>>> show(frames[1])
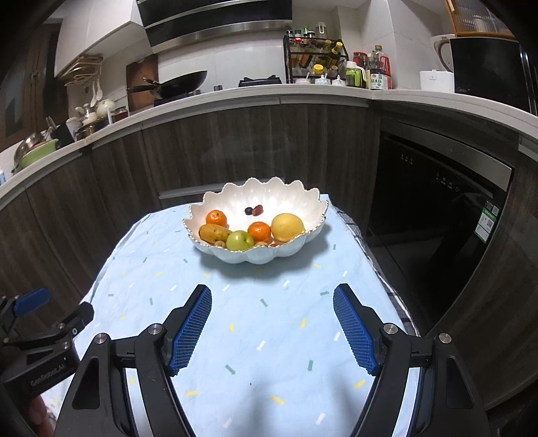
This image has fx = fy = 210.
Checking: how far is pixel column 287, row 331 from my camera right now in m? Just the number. 0.248
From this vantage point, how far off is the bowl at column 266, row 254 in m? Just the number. 0.304
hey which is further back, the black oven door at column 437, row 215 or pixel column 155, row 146 pixel column 155, row 146
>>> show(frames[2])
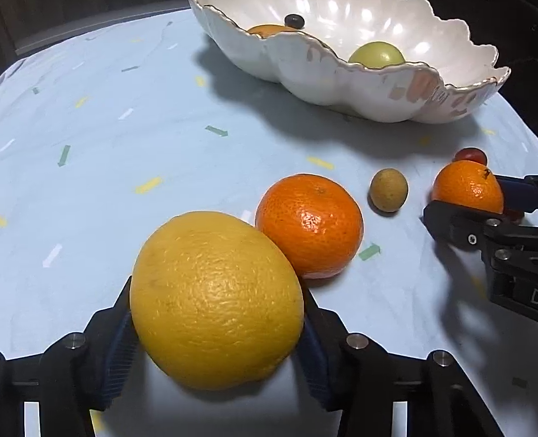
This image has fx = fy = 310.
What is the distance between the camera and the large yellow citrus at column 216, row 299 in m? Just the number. 0.074
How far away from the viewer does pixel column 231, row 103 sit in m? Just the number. 0.201
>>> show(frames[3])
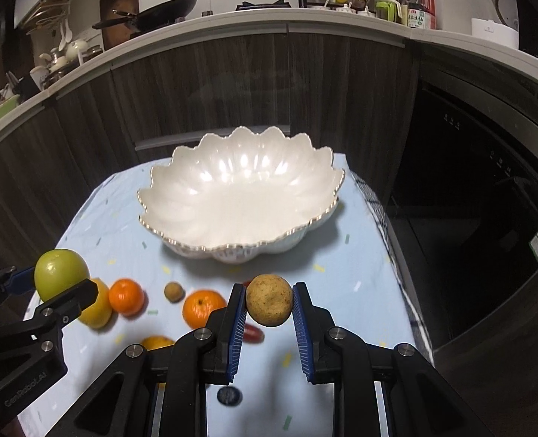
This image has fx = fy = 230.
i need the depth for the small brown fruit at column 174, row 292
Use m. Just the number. 0.234
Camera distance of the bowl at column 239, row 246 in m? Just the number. 0.205
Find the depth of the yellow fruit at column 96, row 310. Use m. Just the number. 0.190
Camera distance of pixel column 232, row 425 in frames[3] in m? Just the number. 0.141
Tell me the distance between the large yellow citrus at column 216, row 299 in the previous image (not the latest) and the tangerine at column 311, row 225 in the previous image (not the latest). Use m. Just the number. 0.048
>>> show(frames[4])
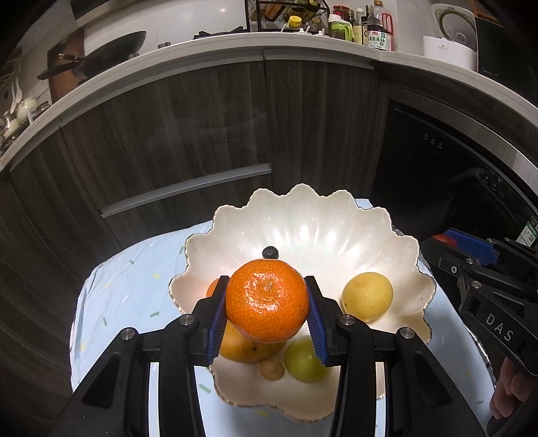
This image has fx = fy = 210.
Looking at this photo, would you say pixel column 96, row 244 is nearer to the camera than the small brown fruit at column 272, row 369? Nope
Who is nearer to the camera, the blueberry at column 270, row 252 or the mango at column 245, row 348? mango
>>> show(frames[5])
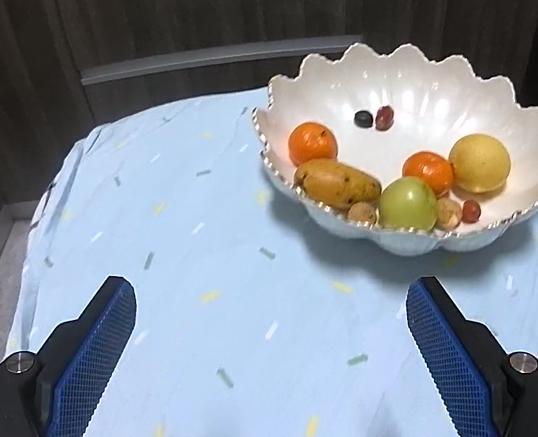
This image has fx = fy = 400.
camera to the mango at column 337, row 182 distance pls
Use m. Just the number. 0.311
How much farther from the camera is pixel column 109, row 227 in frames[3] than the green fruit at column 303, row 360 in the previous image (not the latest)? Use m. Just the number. 0.181
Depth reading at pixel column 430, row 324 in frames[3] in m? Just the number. 0.496
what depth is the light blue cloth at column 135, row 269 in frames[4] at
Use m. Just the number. 0.281
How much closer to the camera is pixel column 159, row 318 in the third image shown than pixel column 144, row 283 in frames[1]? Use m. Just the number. 0.101
